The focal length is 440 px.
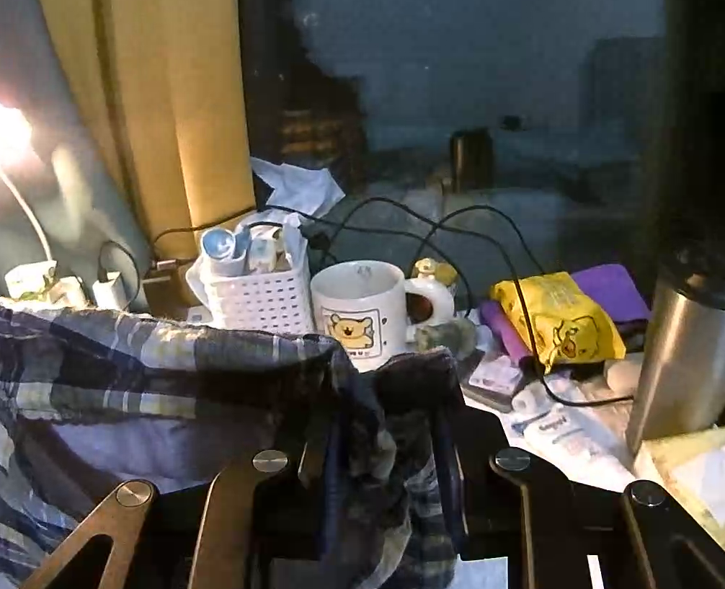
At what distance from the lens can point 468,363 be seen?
418 millimetres

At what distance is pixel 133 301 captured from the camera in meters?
0.50

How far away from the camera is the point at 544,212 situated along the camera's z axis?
0.56 meters

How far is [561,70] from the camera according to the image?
0.49m

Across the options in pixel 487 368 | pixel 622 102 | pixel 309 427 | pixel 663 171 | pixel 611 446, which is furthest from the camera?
pixel 663 171

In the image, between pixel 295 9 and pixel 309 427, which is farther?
pixel 295 9

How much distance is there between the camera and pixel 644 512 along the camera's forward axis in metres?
0.06

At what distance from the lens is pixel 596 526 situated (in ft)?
0.20

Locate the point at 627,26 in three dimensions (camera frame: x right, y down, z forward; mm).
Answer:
(395, -397, 485)

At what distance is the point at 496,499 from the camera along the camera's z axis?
7.2 cm

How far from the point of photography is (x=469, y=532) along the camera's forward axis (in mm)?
65

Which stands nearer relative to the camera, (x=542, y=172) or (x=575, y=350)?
(x=575, y=350)

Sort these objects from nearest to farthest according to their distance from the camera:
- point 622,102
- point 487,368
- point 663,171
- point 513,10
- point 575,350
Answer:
point 575,350
point 487,368
point 513,10
point 622,102
point 663,171

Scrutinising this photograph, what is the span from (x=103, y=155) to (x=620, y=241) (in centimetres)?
71.4

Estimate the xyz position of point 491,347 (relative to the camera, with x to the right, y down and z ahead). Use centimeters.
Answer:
(12.9, 5.5, 43.4)

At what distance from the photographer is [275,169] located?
1.547 feet

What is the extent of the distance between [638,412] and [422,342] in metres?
0.20

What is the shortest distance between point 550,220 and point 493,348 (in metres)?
0.24

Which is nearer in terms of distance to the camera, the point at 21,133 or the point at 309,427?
the point at 309,427

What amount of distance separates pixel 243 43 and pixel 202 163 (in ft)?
0.46

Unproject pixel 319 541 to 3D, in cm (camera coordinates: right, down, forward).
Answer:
(-0.8, 4.1, 6.6)

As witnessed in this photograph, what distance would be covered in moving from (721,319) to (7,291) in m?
0.70

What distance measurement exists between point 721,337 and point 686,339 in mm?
26
